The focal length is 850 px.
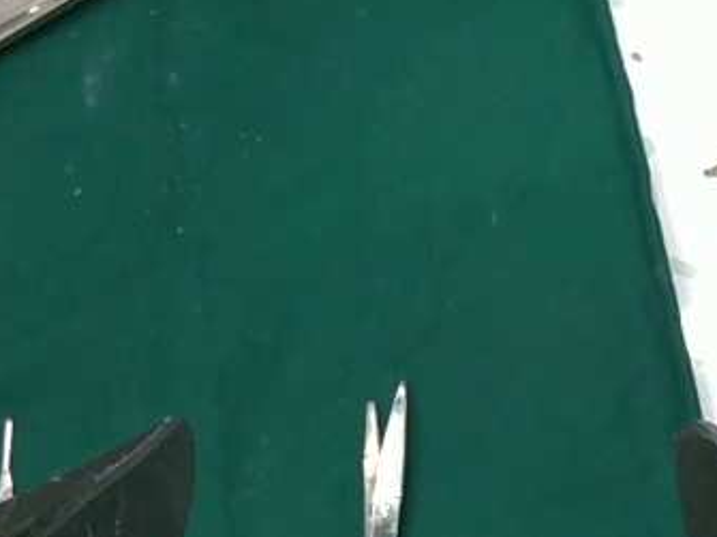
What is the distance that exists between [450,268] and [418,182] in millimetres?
37

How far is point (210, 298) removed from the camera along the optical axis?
354 millimetres

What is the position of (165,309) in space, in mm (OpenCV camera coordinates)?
(-80, 18, 361)

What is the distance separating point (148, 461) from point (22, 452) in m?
0.27

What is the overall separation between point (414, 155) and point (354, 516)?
0.461 feet

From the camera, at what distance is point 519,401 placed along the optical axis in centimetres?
29.6

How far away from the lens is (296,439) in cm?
32.5

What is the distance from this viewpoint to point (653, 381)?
27.9 cm

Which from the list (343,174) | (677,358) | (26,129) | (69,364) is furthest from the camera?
(26,129)

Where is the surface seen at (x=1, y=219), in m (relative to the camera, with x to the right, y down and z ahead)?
(-0.163, -0.022, 0.406)

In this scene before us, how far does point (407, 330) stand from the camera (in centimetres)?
31.8

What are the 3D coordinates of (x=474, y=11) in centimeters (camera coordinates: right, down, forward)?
(4.6, -10.0, 33.7)

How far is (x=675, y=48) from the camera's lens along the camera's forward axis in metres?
0.31

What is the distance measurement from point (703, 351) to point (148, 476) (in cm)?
21.1

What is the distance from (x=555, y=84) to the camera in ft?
1.04

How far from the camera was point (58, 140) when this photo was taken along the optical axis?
40.3cm

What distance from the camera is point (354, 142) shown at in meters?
0.34

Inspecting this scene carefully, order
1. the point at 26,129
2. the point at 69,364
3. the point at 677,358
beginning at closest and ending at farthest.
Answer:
the point at 677,358
the point at 69,364
the point at 26,129

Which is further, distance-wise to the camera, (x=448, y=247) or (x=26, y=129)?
(x=26, y=129)

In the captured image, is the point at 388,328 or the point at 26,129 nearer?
the point at 388,328

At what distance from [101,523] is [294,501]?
0.22 m

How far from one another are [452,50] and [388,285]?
0.10 metres

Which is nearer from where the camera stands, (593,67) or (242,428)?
(593,67)
